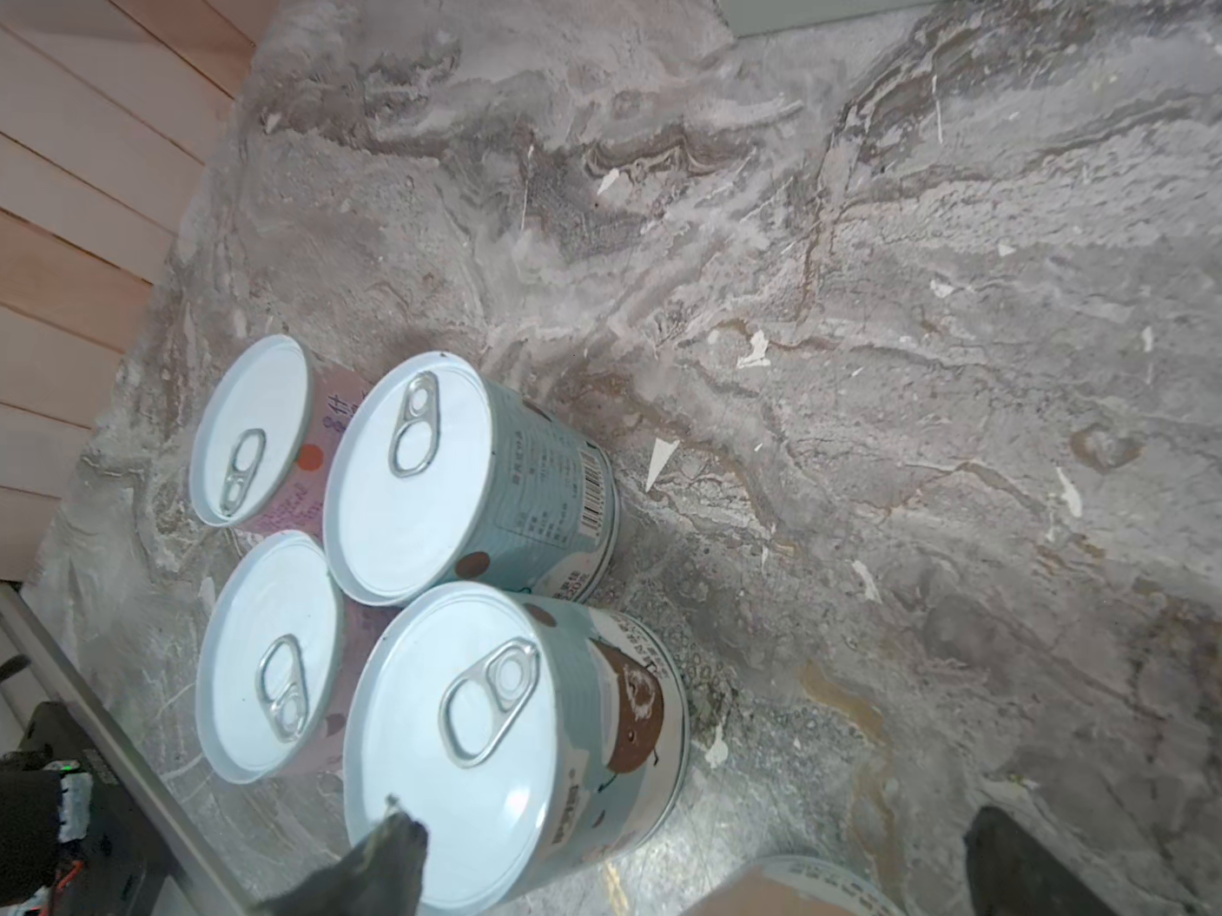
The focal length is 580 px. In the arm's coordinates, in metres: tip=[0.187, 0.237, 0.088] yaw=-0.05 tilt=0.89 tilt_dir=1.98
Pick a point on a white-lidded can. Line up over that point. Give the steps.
White-lidded can: pixel (287, 399)
Spot straight below the gripper: (815, 784)
Gap right in the image ≈ -0.177 m
Gap up in the image ≈ 0.123 m
Image right, in the arm's axes = (cos(yaw), sin(yaw)) = (cos(-0.05), sin(-0.05)) = (0.999, -0.050)
Image up, in the arm's axes = (-sin(yaw), cos(yaw)) = (0.050, 0.999)
Move = gap right · image right + gap up · image up = -0.177 · (0.999, -0.050) + 0.123 · (0.050, 0.999) = (-0.171, 0.132) m
New position = tip + move = (0.187, 0.237) + (-0.171, 0.132) = (0.016, 0.369) m
Length of the move = √((-0.171)² + 0.132²) = 0.216 m
Lined up before moving (within 0.02 m)? 0.216 ≥ 0.02, so no
